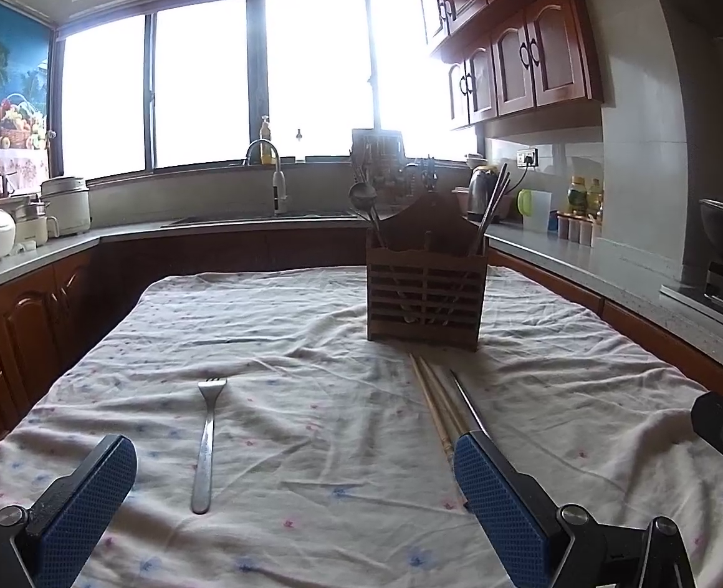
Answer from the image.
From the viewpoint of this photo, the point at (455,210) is 488 millimetres away.
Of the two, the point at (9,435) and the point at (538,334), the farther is the point at (538,334).
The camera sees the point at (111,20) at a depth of 1569 millimetres.
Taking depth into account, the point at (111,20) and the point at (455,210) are 2525 millimetres apart.
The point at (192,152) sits 1975 millimetres from the camera.
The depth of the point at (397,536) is 196 millimetres.
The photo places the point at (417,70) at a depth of 2032 millimetres.
